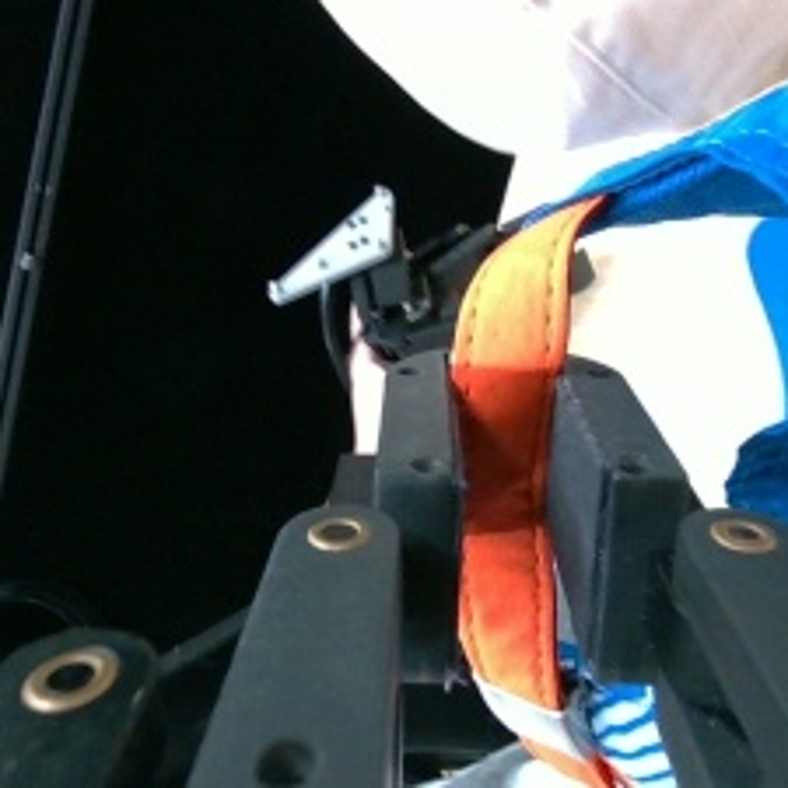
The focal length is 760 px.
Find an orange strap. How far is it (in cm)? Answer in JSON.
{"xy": [509, 355], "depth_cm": 11.0}
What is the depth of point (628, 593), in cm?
8.1
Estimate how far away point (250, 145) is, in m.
1.138
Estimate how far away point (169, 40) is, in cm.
105.6
